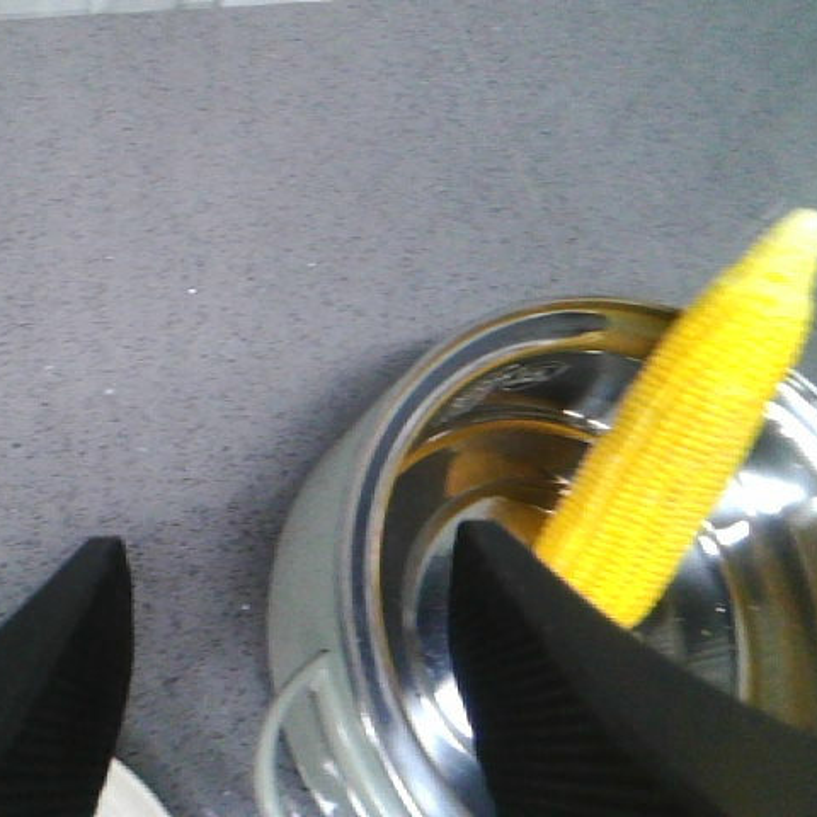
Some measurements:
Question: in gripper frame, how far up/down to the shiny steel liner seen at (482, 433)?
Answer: down 9.8 cm

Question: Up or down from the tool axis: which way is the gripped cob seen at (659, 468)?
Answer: down

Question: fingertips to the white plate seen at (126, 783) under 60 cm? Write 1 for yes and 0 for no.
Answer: 1

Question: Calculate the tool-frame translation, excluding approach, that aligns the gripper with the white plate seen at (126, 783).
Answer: left 6.1 cm, down 20.9 cm

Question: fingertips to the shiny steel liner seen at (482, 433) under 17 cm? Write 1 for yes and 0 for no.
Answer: 0

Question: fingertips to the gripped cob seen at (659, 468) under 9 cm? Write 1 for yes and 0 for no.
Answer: 0

